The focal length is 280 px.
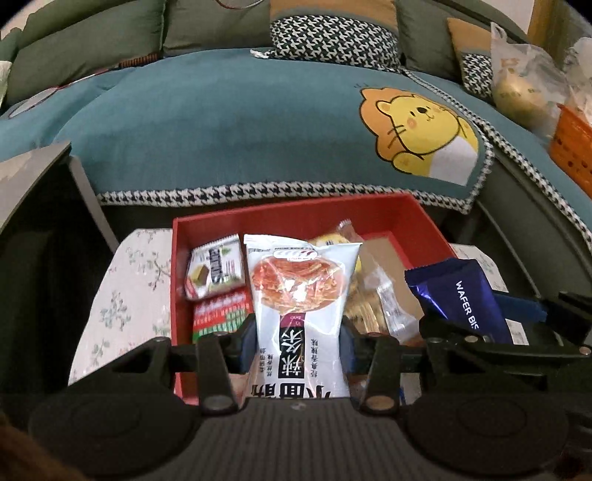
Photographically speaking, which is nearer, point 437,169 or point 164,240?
point 164,240

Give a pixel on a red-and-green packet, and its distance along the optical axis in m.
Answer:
(222, 315), 0.230 m

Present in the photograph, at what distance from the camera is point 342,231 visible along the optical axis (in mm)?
312

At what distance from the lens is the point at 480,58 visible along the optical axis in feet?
1.686

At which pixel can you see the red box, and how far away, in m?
[296,222], 0.308 m

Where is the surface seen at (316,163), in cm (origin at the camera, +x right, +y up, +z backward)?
(2.5, 13.5, -38.4)

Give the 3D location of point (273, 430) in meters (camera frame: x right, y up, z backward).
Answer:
(-0.006, -0.037, -0.051)

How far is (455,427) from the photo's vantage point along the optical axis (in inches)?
1.75

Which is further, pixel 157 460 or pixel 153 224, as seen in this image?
pixel 153 224

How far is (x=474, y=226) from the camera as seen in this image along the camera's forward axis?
534 millimetres

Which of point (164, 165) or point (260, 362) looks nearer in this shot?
point (260, 362)

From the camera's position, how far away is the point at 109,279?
293 mm

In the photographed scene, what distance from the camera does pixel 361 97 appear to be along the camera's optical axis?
0.357m

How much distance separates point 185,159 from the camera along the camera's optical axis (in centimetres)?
34.4

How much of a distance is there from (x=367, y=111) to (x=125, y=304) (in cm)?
40.8

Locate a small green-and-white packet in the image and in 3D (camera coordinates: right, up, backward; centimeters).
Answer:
(215, 272), at (-7.9, -1.5, -25.1)

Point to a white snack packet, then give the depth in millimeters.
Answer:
(302, 296), 146 millimeters

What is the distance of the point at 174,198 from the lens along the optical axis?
36.1 centimetres

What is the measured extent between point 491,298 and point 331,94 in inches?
13.29

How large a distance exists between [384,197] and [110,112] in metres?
0.430

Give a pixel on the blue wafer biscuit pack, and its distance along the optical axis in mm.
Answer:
(463, 296), 154 mm

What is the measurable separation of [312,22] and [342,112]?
16.31 inches
